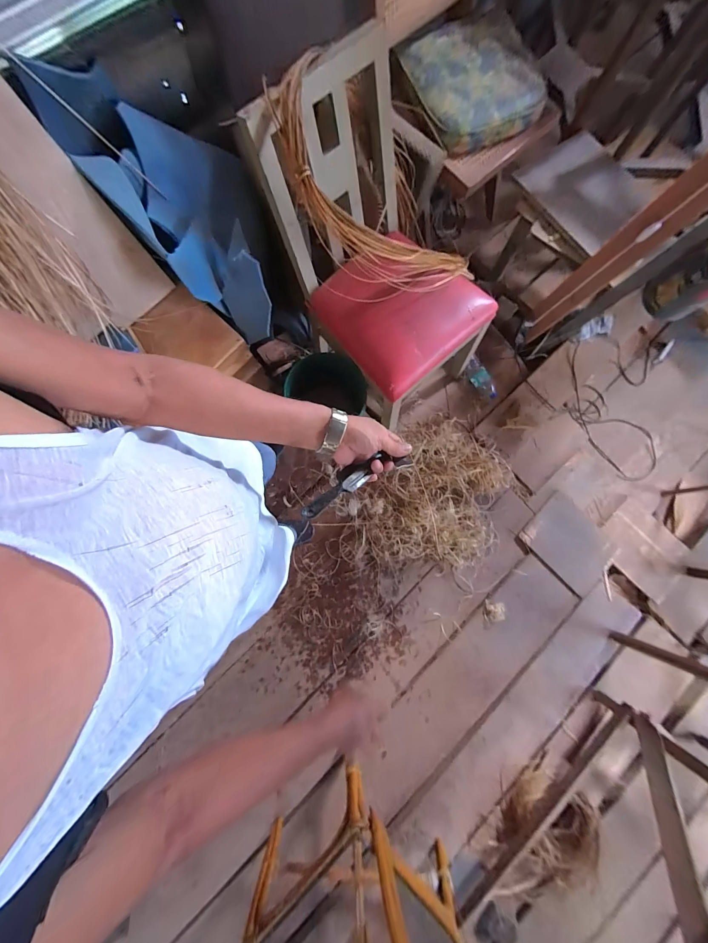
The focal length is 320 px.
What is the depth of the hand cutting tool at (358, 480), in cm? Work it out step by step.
Edge pixels: (302, 518), (408, 457)
Physical size parallel to the image plane ≈ 19.0 cm
Apparent size = √((408 − 302)² + (518 − 457)²) = 122 px
Depth = focal length × physical size / apparent size = 320 × 19.0 / 122 = 49.8 cm
